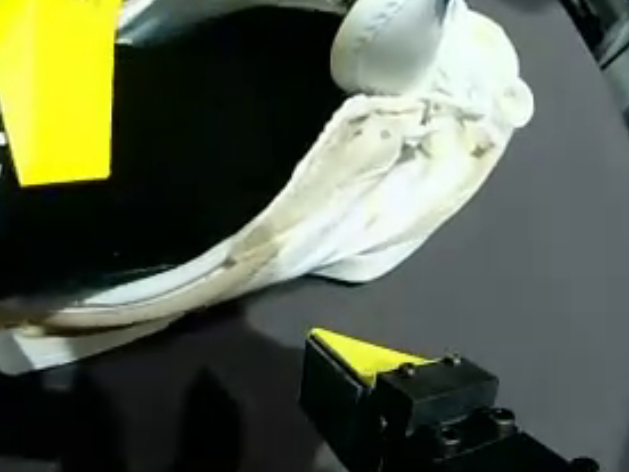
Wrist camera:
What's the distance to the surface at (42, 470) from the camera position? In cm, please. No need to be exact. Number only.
15
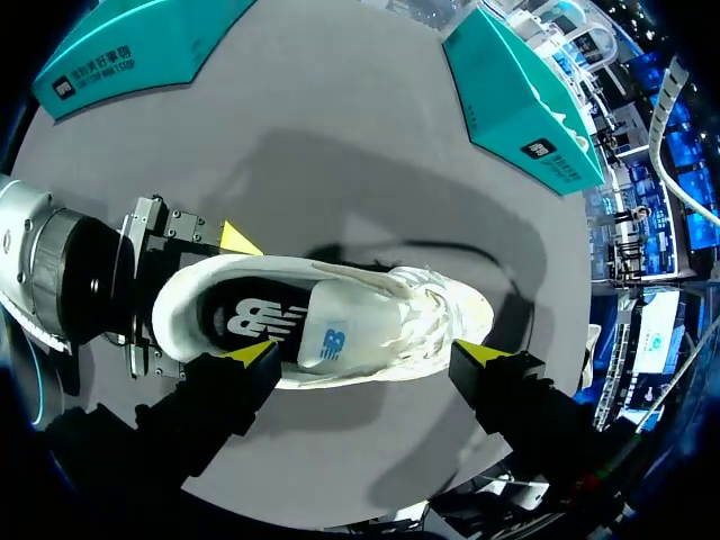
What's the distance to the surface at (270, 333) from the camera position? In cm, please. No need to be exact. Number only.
16
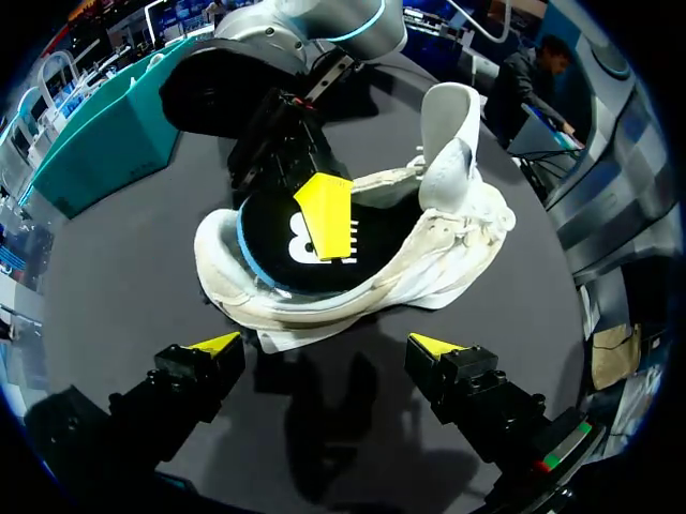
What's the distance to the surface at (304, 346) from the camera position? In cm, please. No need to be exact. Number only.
18
